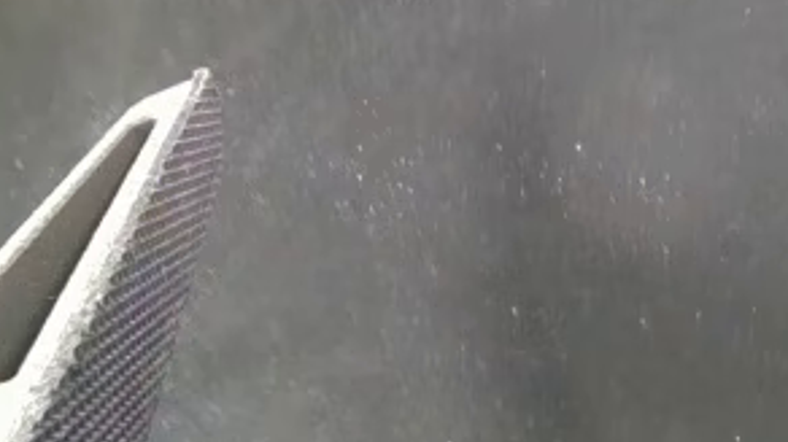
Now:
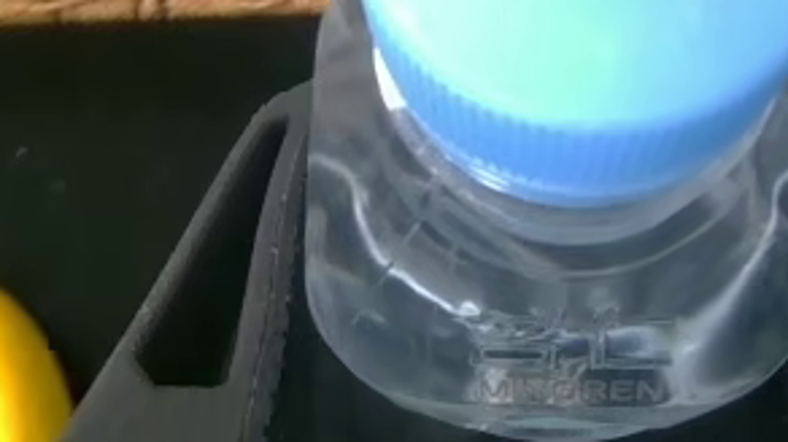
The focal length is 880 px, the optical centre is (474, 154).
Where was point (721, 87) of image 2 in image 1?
out of view
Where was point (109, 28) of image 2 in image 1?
out of view
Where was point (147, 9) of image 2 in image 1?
out of view
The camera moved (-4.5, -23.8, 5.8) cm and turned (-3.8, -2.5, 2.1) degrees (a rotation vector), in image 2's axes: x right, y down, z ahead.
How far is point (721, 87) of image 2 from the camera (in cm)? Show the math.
Match in image 1: out of view, so can't triangulate
Depth by eye ≈ 7.1 cm
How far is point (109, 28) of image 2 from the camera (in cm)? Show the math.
Match in image 1: out of view, so can't triangulate
Depth by eye ≈ 24.4 cm
